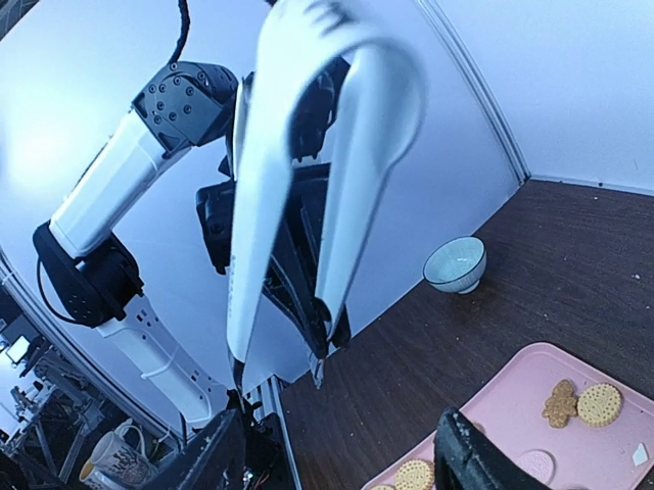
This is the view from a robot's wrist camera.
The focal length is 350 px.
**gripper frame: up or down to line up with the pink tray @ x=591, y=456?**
down

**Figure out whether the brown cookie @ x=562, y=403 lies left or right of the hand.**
right

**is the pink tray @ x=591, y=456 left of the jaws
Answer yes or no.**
no

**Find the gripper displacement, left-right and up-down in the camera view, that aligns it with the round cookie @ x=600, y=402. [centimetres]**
right: 26.7 centimetres; down: 16.0 centimetres

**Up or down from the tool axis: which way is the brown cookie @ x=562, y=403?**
down

